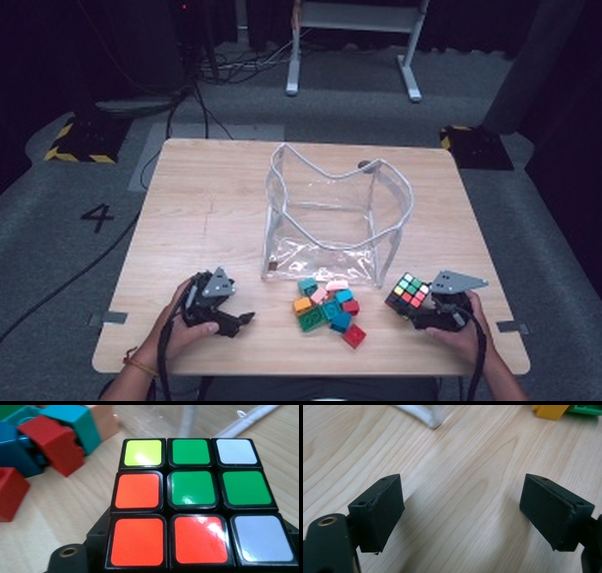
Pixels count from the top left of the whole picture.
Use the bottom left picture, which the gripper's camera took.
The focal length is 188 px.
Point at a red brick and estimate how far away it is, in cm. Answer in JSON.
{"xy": [2, 493], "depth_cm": 11.7}
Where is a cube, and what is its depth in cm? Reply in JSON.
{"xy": [192, 499], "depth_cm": 6.6}
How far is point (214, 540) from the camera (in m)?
0.06
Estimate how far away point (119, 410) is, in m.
0.19
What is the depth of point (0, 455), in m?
0.12
